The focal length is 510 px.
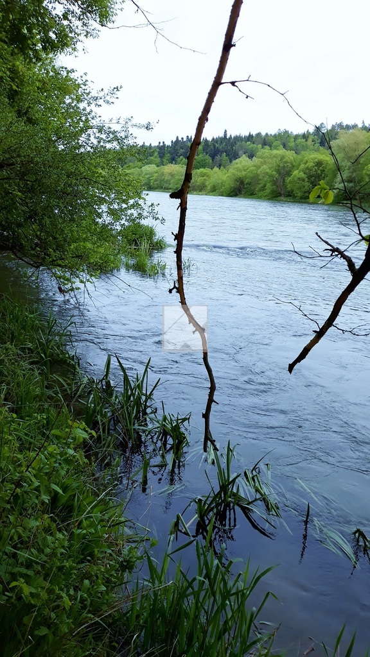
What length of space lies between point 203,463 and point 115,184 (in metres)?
4.76

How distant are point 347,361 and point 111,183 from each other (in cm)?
510

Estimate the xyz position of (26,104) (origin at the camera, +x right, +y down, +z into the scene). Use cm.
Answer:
(-248, -350, 793)

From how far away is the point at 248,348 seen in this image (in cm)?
955

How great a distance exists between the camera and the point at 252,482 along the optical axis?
485 centimetres

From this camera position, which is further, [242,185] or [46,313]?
[242,185]

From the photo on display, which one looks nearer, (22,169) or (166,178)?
(22,169)

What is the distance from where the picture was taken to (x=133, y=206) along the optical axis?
29.1 feet

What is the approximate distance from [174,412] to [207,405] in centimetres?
454

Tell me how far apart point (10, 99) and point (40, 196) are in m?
2.06

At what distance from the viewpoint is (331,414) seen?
7.09m

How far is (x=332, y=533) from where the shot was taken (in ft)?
14.7

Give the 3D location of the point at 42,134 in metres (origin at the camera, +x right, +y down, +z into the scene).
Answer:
(-2.13, -2.89, 7.57)

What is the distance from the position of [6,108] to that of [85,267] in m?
2.78

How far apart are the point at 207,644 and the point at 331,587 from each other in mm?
1753

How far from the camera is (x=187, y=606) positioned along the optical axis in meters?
2.95

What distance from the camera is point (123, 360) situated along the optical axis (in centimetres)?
827

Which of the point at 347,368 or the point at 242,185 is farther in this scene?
the point at 242,185

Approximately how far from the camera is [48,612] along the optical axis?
7.43 ft

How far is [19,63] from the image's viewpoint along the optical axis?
7395 millimetres

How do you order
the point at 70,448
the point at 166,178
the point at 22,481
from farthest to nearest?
the point at 166,178
the point at 70,448
the point at 22,481

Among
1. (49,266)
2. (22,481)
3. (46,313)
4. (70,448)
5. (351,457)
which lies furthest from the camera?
(46,313)

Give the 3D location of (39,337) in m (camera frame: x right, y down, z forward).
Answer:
(-2.05, 0.13, 7.18)
